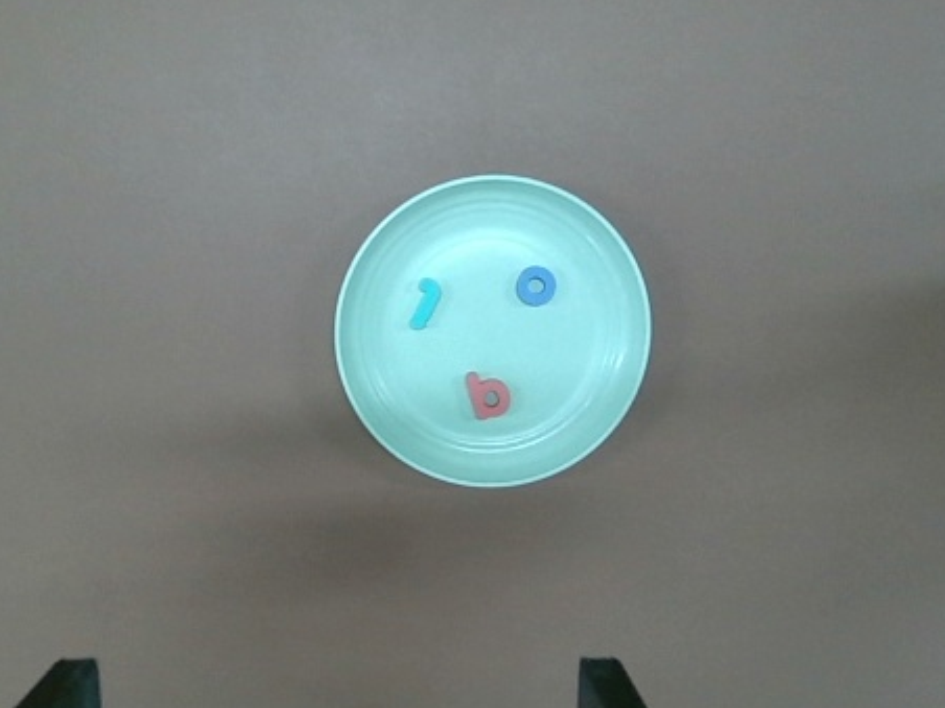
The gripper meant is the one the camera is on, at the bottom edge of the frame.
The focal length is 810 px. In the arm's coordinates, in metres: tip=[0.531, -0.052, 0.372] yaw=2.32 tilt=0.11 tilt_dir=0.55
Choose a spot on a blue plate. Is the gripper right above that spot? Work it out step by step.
Blue plate: pixel (492, 310)
Spot straight below the gripper: (390, 355)
Gap right in the image ≈ 0.066 m
Gap up in the image ≈ 0.028 m
Image right, in the arm's axes = (cos(yaw), sin(yaw)) = (cos(2.32), sin(2.32)) = (-0.681, 0.732)
Image up, in the arm's axes = (-sin(yaw), cos(yaw)) = (-0.732, -0.681)
Move = gap right · image right + gap up · image up = 0.066 · (-0.681, 0.732) + 0.028 · (-0.732, -0.681) = (-0.065, 0.029) m
Goal = tip + move = (0.531, -0.052) + (-0.065, 0.029) = (0.466, -0.023) m
Distance to move = √((-0.065)² + 0.029²) = 0.071 m
Lined up (within 0.02 m)? 0.071 ≥ 0.02, so no
